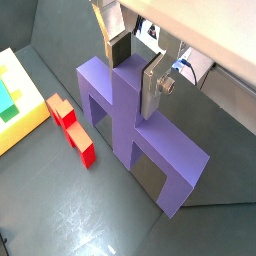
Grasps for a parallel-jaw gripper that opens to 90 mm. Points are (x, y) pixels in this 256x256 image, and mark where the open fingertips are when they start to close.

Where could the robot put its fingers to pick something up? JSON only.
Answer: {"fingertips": [[64, 133], [80, 119]]}

